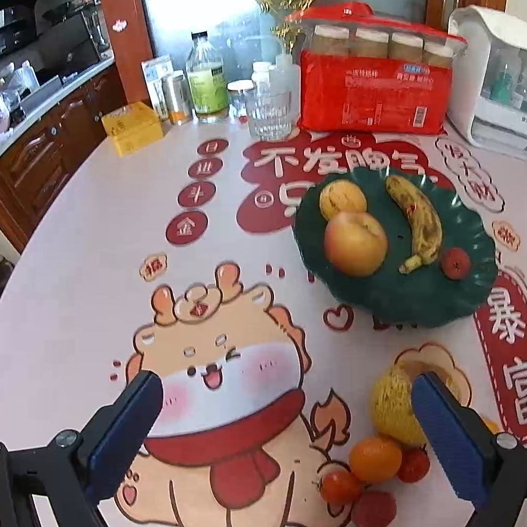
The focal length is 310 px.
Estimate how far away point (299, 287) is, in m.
0.309
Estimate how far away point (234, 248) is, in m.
0.342
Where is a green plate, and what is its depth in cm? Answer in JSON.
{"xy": [425, 298], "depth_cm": 28.8}
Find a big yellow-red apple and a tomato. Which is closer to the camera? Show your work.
Big yellow-red apple: at (355, 241), depth ~ 26.7 cm
Tomato: at (414, 467), depth ~ 18.6 cm
Depths: 18.6 < 26.7
Closer: tomato
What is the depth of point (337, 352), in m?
0.269
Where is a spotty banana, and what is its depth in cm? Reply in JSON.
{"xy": [422, 216], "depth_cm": 30.9}
